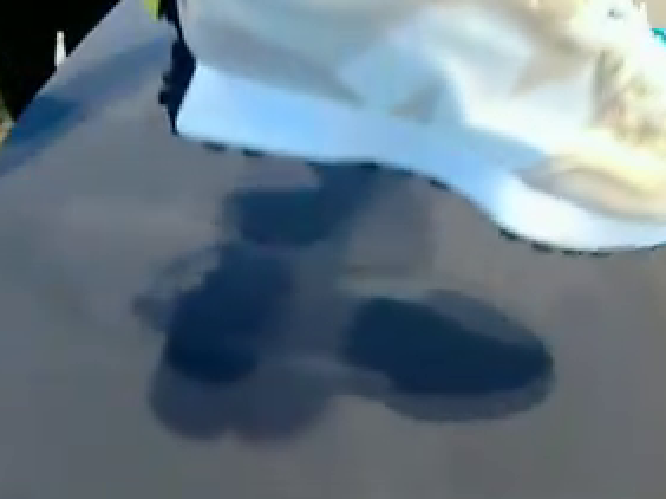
1. Compare the depth of the spot at pixel 308,164 and the spot at pixel 530,169. Which is farther?
the spot at pixel 308,164
2. When you look at this picture and think about how far things are from the camera, which would you say is nearer, the spot at pixel 166,403 or the spot at pixel 147,240?
the spot at pixel 166,403
3. What's the depth to the spot at pixel 525,107?
18.0 centimeters
